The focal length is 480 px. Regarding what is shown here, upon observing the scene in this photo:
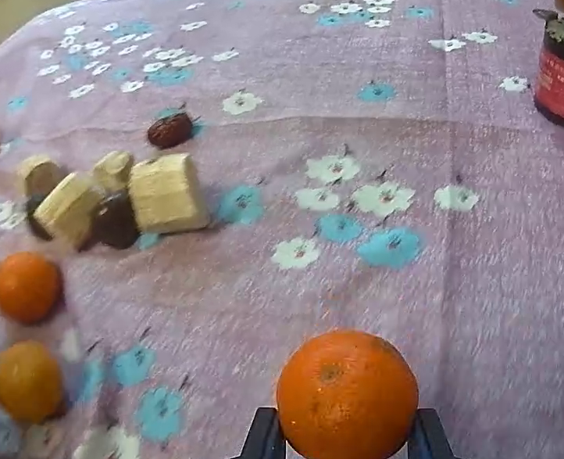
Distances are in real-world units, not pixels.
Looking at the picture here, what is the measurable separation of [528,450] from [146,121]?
0.966ft

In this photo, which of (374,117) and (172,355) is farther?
(374,117)

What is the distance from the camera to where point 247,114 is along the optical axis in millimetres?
296

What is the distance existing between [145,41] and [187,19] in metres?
0.05

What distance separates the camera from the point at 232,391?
16.5 centimetres

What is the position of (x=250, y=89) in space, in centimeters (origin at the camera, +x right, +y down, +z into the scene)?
(-2.3, -9.6, 32.0)

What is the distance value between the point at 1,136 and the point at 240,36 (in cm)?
22.9

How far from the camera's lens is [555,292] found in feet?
0.55

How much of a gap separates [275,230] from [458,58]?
0.659ft

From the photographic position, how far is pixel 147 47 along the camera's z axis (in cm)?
43.3

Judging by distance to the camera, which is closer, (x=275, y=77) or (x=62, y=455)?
(x=62, y=455)

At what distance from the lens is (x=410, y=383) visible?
105mm

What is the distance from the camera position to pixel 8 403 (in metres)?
0.16

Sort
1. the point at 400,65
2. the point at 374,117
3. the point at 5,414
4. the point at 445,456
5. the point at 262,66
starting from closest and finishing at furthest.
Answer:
the point at 445,456 → the point at 5,414 → the point at 374,117 → the point at 400,65 → the point at 262,66

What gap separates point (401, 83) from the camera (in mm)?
296

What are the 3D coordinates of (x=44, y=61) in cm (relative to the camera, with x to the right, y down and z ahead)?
(-27.6, -20.0, 48.3)

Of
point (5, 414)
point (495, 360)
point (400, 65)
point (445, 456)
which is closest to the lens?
point (445, 456)

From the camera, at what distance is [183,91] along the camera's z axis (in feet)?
1.11

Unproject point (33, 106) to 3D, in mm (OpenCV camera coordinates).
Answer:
(-233, -121, 399)

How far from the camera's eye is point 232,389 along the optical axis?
166 millimetres

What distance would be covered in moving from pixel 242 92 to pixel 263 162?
86 mm

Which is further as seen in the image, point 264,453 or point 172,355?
point 172,355

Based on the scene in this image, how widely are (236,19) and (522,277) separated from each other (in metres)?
0.37
